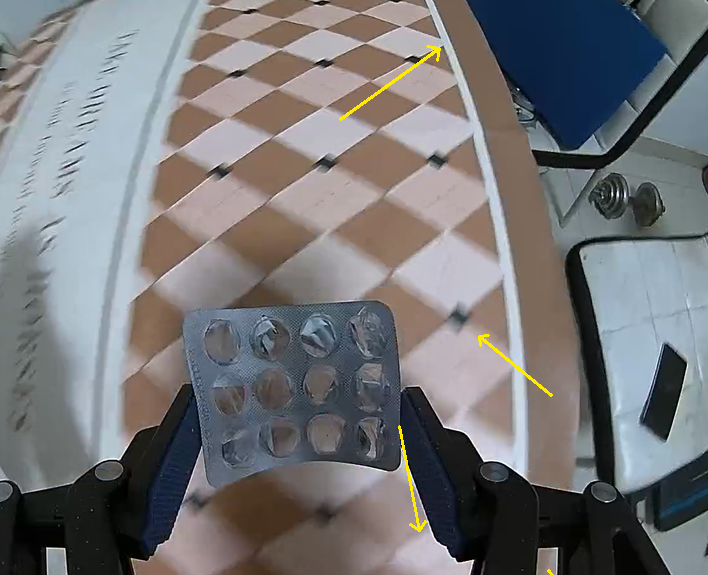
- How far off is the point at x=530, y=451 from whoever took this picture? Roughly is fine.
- 9 inches
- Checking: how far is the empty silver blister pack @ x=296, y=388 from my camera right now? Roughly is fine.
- 5 inches
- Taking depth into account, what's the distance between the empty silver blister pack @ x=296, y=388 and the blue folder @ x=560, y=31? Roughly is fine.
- 30 inches
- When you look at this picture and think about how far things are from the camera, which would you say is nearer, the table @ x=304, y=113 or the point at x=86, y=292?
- the point at x=86, y=292
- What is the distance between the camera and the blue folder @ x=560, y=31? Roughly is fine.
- 21 inches
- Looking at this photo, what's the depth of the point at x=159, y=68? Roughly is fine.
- 13 inches
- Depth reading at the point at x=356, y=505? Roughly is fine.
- 8 inches
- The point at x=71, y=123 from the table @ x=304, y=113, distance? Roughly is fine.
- 10 inches
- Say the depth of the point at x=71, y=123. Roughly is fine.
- 12 inches
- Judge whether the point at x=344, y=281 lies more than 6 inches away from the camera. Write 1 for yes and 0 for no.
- 1
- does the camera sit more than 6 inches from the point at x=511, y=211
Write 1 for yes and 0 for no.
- 1
